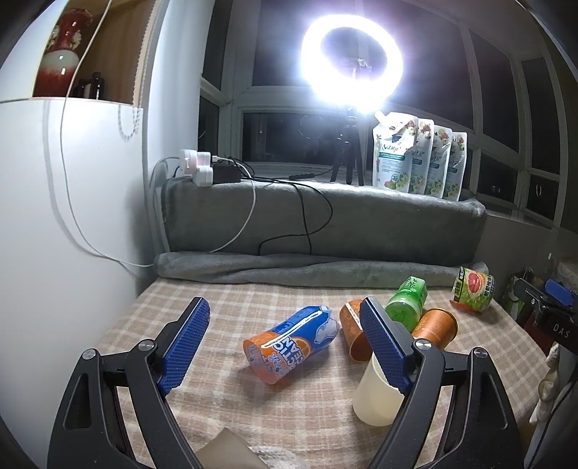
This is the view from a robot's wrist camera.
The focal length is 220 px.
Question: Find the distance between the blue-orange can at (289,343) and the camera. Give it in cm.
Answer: 24.1 centimeters

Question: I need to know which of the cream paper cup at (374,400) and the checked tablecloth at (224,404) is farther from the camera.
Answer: The checked tablecloth

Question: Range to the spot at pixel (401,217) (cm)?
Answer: 43.7 centimeters

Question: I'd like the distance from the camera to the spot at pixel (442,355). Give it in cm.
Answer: 6.1 centimeters

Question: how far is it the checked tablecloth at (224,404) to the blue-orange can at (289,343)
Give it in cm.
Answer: 11.1 centimeters

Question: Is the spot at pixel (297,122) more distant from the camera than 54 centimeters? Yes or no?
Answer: Yes

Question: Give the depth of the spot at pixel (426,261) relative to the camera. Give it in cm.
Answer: 47.2 centimeters

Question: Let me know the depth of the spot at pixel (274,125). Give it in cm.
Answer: 110.7 centimeters

